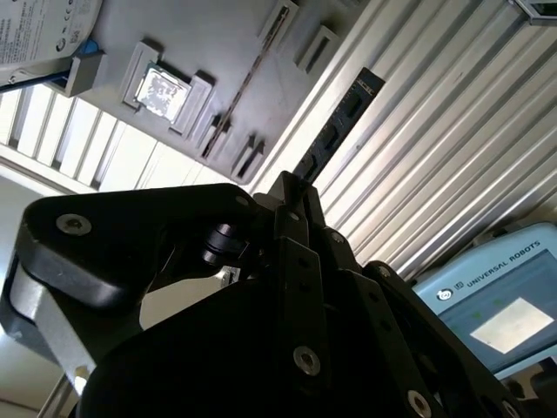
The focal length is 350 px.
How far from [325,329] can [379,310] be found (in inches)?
0.83

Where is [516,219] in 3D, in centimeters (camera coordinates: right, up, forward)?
(25.7, -1.2, 36.6)

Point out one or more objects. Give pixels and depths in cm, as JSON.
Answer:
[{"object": "ram", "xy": [334, 131], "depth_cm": 14.4}, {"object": "grey rack", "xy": [210, 43], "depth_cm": 27.4}]

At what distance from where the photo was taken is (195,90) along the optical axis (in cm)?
28.3

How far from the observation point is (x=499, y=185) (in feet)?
1.134

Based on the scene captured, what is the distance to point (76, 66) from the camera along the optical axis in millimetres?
247

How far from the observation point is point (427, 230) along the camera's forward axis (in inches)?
14.75

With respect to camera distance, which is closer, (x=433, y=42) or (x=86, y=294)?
(x=86, y=294)

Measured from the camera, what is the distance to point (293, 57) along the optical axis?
280mm

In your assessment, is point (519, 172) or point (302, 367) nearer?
point (302, 367)

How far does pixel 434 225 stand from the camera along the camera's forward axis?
14.61 inches

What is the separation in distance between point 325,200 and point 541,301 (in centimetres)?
27.3

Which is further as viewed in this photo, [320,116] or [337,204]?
[337,204]

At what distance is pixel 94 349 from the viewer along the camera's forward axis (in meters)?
0.062

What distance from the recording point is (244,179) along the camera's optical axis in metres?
0.311

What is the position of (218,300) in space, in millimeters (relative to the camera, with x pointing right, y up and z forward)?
(-14, -21, 79)

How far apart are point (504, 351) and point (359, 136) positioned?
0.344m

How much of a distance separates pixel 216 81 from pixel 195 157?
0.072 m
